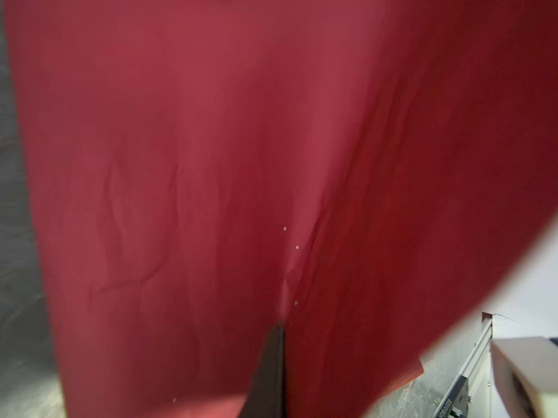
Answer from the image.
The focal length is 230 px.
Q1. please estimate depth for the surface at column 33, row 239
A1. 0.087 m

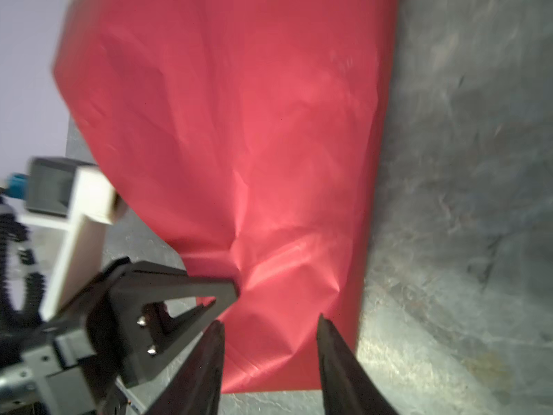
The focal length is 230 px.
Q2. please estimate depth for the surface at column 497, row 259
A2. 0.141 m

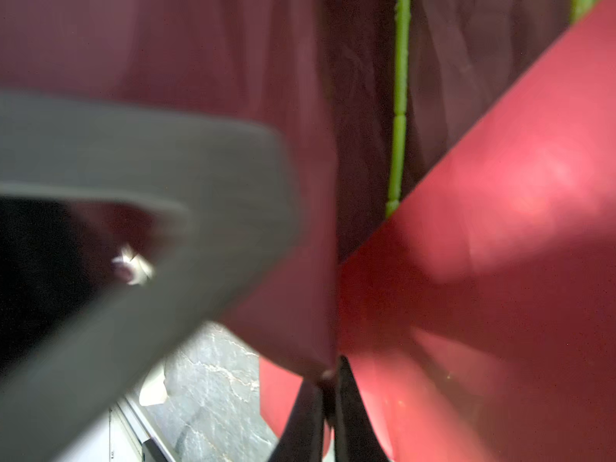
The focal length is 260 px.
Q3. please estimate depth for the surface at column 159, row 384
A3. 0.345 m

